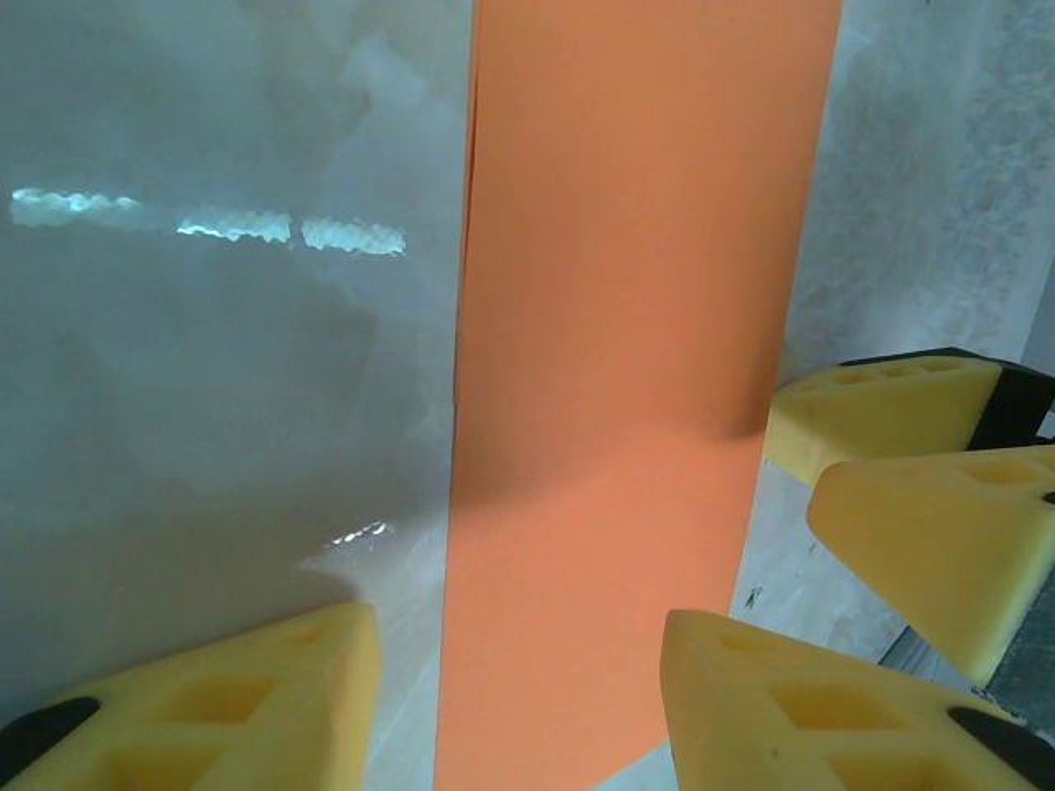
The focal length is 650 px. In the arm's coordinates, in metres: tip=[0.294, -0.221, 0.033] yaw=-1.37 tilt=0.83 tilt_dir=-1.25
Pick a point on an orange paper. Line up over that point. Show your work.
Orange paper: pixel (647, 132)
Spot straight below the gripper: (444, 587)
Offset right in the picture ~ 0.046 m
Offset up in the picture ~ 0.068 m
Picture right, in the arm's axes = (cos(yaw), sin(yaw)) = (cos(-1.37), sin(-1.37)) = (0.199, -0.980)
Picture up, in the arm's axes = (-sin(yaw), cos(yaw)) = (0.980, 0.199)
Move = offset right * picture right + offset up * picture up = 0.046 * (0.199, -0.980) + 0.068 * (0.980, 0.199) = (0.076, -0.032) m
New position = tip + move = (0.294, -0.221) + (0.076, -0.032) = (0.370, -0.253) m
Length of the move = sqrt(0.076**2 + (-0.032)**2) = 0.082 m
Already lined up (within 0.02 m)? 0.082 >= 0.02, so no
